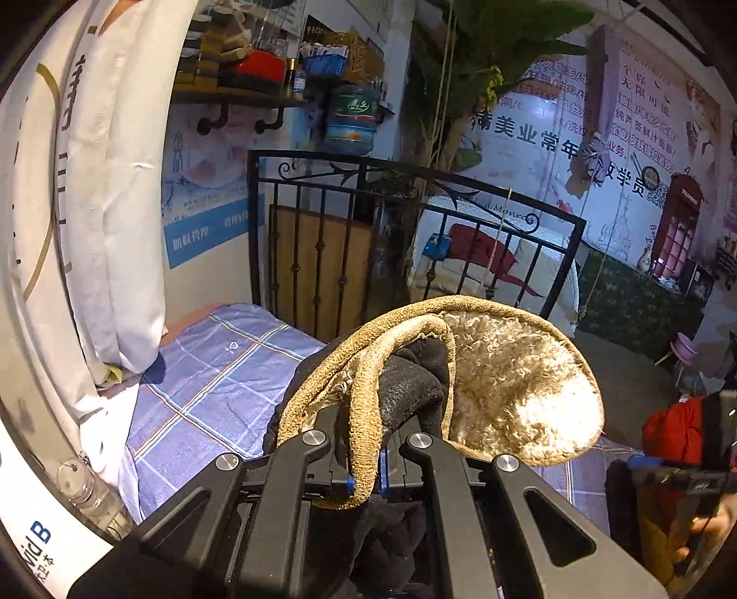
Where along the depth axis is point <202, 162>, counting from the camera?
84.0 cm

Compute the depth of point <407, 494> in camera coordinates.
7.4 cm

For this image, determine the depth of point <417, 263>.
166.4 cm

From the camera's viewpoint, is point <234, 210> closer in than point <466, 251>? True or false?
true

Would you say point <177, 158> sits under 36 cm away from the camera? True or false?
false

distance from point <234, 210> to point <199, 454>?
99.9 cm

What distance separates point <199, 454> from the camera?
46.1 cm

